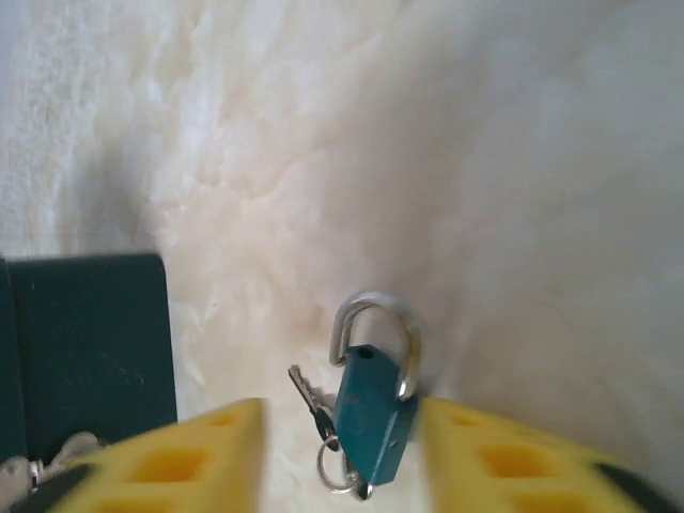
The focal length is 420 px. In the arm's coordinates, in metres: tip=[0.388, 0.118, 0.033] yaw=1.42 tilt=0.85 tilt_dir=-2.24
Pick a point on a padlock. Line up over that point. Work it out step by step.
Padlock: at (376, 406)
Spot straight below the gripper: (383, 402)
Error right in the image: about -0.002 m
Error up in the image: about -0.002 m
Image right, in the arm's axes = (cos(yaw), sin(yaw)) = (cos(1.42), sin(1.42)) = (0.150, 0.989)
Image up, in the arm's axes = (-sin(yaw), cos(yaw)) = (-0.989, 0.150)
Move = error right * image right + error up * image up = -0.002 * (0.150, 0.989) + (-0.002) * (-0.989, 0.150) = (0.002, -0.002) m
New position = tip + move = (0.388, 0.118) + (0.002, -0.002) = (0.390, 0.116) m
Length of the move = sqrt(0.002^2 + (-0.002)^2) = 0.003 m
Lined up before moving (within 0.02 m)? 0.003 < 0.02, so yes
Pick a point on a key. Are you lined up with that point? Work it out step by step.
Key: at (324, 421)
Spot straight below the gripper: (383, 402)
Error right in the image: about -0.030 m
Error up in the image: about -0.018 m
Image right, in the arm's axes = (cos(yaw), sin(yaw)) = (cos(1.42), sin(1.42)) = (0.150, 0.989)
Image up, in the arm's axes = (-sin(yaw), cos(yaw)) = (-0.989, 0.150)
Move = error right * image right + error up * image up = -0.030 * (0.150, 0.989) + (-0.018) * (-0.989, 0.150) = (0.013, -0.032) m
New position = tip + move = (0.388, 0.118) + (0.013, -0.032) = (0.401, 0.086) m
Length of the move = sqrt(0.013^2 + (-0.032)^2) = 0.035 m
Lined up (within 0.02 m)? 0.035 >= 0.02, so no
